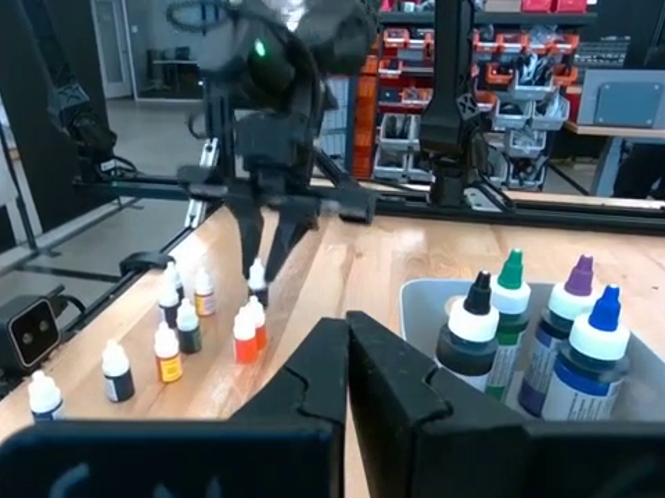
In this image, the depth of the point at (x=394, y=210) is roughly 69.2 cm.
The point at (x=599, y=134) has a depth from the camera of 206.0 cm.
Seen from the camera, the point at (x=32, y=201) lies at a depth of 236.2 cm.
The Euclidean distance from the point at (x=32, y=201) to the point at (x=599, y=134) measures 286.6 cm.
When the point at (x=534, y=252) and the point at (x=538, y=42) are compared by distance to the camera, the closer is the point at (x=534, y=252).
